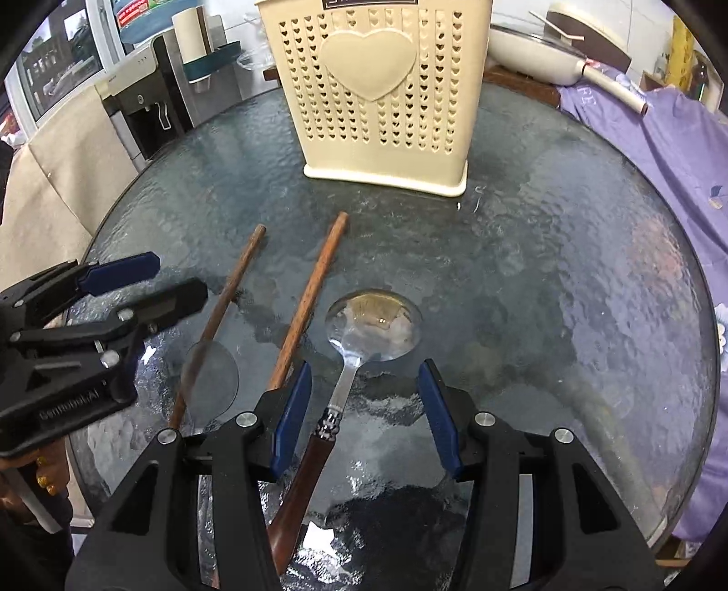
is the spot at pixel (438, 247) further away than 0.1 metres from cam Yes
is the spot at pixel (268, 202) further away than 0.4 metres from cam No
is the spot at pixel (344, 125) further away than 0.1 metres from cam Yes
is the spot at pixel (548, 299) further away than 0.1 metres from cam Yes
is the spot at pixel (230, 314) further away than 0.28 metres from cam No
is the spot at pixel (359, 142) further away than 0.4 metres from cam No
